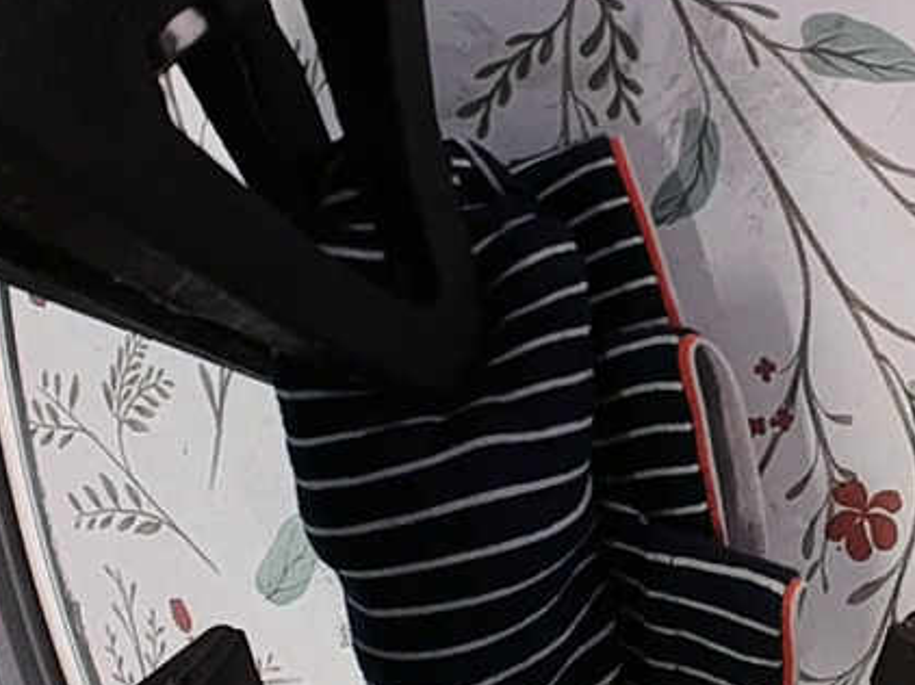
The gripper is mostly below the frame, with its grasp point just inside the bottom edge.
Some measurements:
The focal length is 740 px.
Prompt: My fingers vs the striped cloth at pixel (517, 538): how far apart, left to right (centimeters)?
Response: 0.7 cm left.

Prompt: how far till the fingertips are even with the striped cloth at pixel (517, 538)
(in centimeters)
Response: 0.9 cm.

